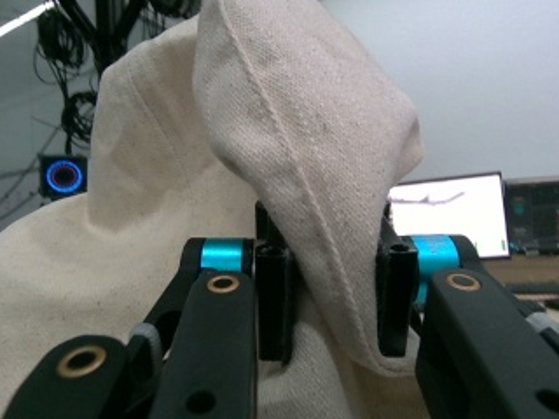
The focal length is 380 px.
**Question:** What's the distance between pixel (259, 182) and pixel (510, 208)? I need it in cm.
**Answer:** around 183.8cm

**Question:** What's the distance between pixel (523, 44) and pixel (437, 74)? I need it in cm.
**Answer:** around 48.3cm

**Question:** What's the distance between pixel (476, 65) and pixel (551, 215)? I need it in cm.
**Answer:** around 114.6cm

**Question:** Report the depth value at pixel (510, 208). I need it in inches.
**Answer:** around 64.1in

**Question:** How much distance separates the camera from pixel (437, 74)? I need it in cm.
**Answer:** around 233.1cm

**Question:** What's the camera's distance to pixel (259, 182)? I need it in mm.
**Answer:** around 86mm

